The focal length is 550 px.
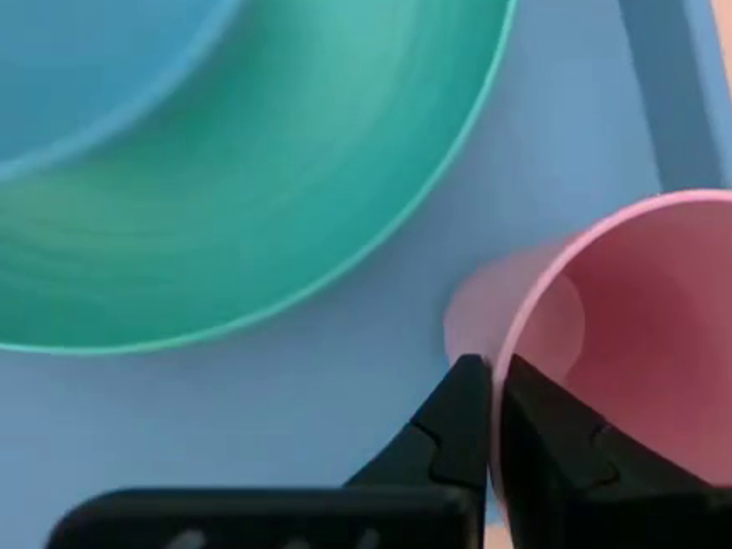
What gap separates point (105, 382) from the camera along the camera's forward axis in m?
0.202

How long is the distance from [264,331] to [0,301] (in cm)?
7.7

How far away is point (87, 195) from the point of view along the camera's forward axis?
0.190 meters

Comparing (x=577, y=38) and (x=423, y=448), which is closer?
(x=423, y=448)

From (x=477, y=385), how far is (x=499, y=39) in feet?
0.382

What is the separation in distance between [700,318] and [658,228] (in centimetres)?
3.2

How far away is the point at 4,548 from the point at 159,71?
17.4 centimetres

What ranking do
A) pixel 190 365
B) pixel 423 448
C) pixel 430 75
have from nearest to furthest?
pixel 423 448 → pixel 430 75 → pixel 190 365

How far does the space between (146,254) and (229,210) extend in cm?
3.0

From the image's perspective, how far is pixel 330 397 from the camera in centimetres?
20.3

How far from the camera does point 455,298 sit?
19.3 centimetres

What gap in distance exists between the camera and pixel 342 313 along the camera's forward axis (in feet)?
0.654

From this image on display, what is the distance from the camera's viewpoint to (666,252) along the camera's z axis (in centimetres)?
12.3

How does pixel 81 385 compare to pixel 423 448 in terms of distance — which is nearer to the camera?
pixel 423 448

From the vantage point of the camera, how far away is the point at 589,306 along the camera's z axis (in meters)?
0.172

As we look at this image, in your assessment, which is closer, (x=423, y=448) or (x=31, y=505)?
(x=423, y=448)

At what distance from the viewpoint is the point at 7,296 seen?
176 mm

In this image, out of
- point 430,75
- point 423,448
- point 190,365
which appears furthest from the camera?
point 190,365

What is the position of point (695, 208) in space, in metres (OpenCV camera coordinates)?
(0.062, -0.012, 0.096)

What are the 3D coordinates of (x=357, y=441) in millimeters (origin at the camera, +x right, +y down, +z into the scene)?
(-3, 62, 205)

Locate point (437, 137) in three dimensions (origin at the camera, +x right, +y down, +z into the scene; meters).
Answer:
(0.022, -0.042, 0.168)

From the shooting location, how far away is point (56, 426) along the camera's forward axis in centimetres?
20.3

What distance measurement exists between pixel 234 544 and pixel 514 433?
54mm
